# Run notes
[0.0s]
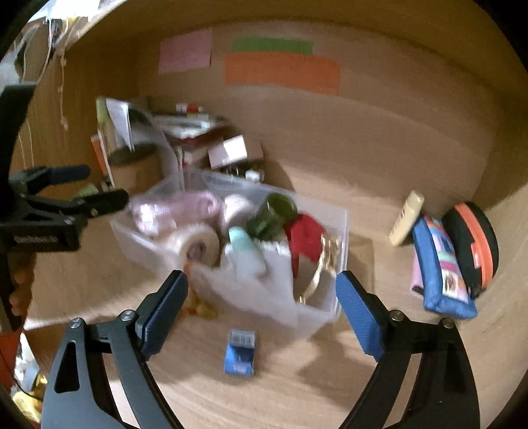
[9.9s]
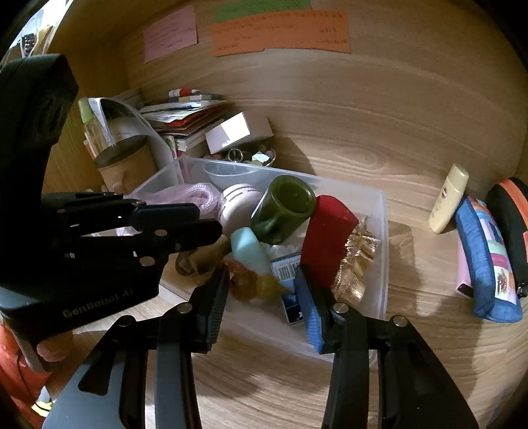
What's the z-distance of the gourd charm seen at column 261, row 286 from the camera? 11.4 centimetres
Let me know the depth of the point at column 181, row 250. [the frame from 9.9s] 11.3 centimetres
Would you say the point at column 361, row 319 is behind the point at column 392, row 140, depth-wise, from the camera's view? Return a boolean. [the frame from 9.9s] false
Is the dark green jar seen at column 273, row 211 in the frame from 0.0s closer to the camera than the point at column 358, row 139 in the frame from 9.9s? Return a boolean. true
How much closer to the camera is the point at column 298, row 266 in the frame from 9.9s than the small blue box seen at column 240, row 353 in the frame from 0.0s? 5.3 centimetres
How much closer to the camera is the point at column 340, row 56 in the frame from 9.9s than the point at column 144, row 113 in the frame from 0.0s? 4.3 centimetres
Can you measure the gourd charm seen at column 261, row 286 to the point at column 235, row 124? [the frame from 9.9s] 20.8 centimetres
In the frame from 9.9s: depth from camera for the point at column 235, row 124 24.2 centimetres
